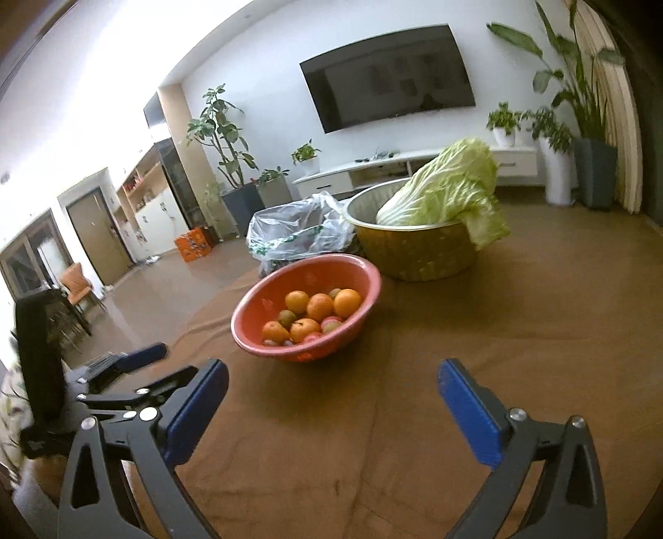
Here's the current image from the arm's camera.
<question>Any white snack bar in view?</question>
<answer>No</answer>
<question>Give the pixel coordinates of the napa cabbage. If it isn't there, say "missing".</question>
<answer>x=448, y=191</answer>
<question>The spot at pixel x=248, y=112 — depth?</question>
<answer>2.03 meters</answer>
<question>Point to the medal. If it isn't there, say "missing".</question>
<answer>missing</answer>
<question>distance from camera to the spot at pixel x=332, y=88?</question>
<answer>1.67 meters</answer>
